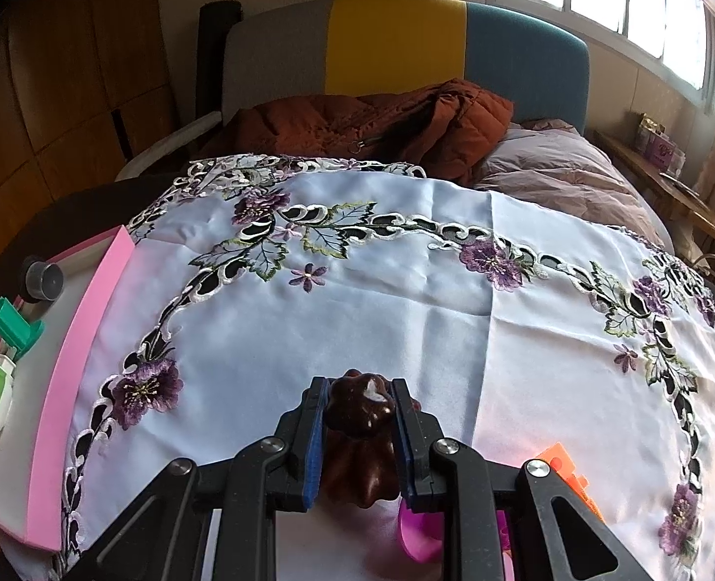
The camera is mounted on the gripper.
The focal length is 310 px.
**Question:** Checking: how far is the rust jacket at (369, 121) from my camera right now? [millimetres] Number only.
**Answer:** 532

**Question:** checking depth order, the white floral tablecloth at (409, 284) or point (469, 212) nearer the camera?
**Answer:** white floral tablecloth at (409, 284)

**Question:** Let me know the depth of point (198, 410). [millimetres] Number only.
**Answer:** 147

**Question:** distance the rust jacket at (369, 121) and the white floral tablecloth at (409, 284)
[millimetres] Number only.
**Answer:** 453

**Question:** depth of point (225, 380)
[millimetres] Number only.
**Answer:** 162

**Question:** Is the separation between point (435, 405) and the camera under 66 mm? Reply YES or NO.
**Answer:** NO

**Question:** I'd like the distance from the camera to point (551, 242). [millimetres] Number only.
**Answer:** 262

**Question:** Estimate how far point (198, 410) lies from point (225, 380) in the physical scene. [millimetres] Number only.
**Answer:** 25

